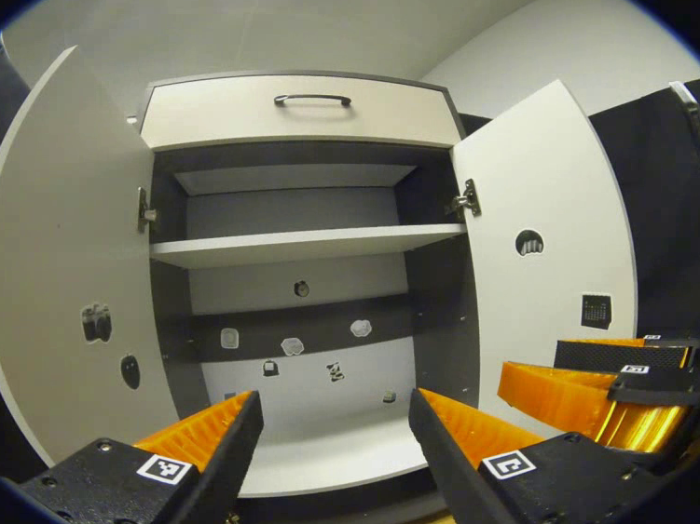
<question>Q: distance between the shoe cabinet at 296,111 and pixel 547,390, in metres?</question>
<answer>approx 0.440 metres</answer>
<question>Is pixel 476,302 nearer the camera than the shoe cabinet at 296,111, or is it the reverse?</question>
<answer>The closer one is the shoe cabinet at 296,111.</answer>
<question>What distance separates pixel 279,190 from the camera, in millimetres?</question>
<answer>The camera is 631 millimetres from pixel 279,190.</answer>
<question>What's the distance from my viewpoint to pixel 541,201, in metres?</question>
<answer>About 0.295 metres from the camera.</answer>
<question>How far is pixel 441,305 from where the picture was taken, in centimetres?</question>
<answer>About 54.9 centimetres.</answer>
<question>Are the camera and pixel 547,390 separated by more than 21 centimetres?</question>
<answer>Nope</answer>
